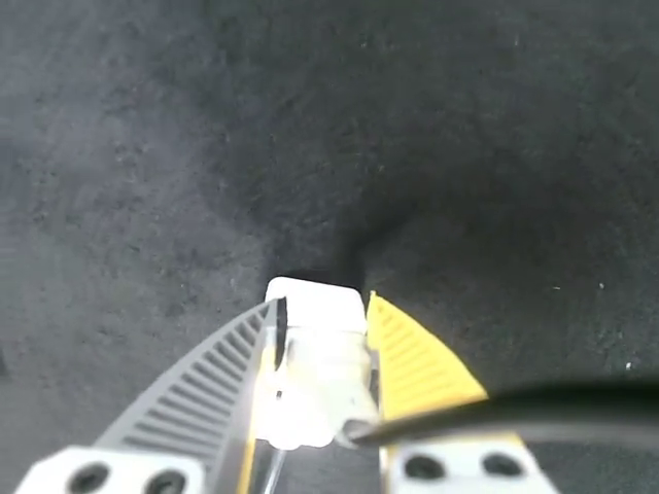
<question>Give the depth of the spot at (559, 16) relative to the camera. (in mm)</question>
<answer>104</answer>
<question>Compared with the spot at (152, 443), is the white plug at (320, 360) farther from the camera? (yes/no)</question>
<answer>Yes</answer>
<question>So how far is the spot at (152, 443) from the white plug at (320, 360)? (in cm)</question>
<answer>4</answer>
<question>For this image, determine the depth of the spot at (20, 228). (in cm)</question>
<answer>13</answer>
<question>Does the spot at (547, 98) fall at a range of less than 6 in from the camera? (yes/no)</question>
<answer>Yes</answer>
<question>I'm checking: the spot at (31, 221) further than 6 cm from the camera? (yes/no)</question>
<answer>Yes</answer>
